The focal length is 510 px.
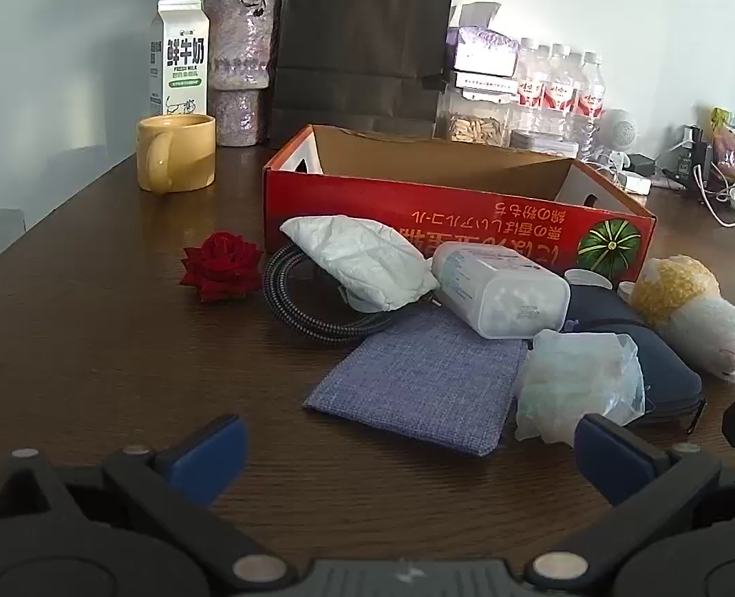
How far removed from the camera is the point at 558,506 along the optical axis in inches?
8.19

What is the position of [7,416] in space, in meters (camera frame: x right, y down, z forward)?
(-0.195, 0.063, 0.221)

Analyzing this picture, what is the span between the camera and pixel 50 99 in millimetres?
806

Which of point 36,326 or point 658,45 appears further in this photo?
point 658,45

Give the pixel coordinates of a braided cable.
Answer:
(305, 301)

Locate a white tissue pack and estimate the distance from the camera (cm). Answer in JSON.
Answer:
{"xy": [357, 260], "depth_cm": 33.2}

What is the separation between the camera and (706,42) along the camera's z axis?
791 millimetres

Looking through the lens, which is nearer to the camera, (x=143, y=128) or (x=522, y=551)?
(x=522, y=551)

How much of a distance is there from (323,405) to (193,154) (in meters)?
0.398

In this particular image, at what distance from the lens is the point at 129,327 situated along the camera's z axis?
1.008 ft

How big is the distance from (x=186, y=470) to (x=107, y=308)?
0.268 metres

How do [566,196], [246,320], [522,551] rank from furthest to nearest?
[566,196] → [246,320] → [522,551]

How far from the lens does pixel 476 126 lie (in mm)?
764

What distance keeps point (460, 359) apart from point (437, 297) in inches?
2.66

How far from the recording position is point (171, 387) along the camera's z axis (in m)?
0.263

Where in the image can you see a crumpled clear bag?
[580, 383]

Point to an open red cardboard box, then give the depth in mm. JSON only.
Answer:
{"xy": [455, 208], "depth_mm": 390}

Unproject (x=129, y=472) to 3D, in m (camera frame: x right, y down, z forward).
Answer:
(-0.044, 0.032, 0.083)

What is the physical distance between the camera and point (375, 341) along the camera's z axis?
308mm

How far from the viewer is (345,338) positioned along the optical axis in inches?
12.03

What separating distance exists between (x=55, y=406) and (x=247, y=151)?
23.12 inches

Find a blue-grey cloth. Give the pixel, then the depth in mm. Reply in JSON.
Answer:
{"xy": [422, 383], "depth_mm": 265}

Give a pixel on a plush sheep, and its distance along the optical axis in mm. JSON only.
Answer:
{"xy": [707, 318], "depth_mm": 292}
